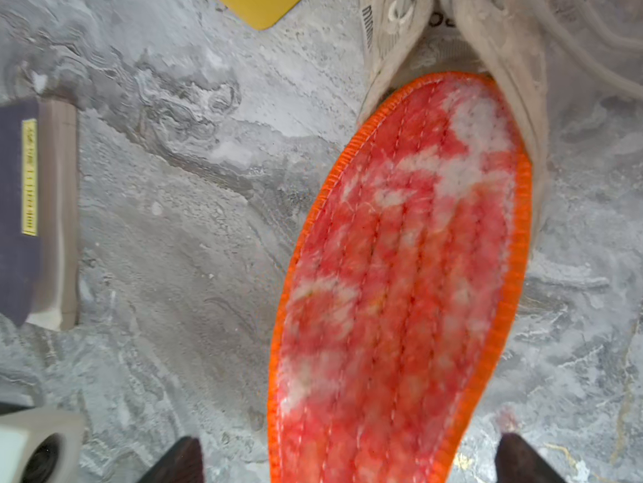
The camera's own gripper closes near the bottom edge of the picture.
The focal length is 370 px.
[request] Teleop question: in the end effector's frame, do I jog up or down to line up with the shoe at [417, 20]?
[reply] up
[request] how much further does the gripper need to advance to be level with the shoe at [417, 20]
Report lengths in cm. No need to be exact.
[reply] 9 centimeters
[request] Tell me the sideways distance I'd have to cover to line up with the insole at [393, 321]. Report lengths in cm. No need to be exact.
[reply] 1 centimeter to the right
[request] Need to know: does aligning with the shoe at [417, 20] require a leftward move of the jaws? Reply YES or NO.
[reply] NO
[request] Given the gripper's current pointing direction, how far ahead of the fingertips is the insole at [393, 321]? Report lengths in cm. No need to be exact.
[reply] 3 centimeters
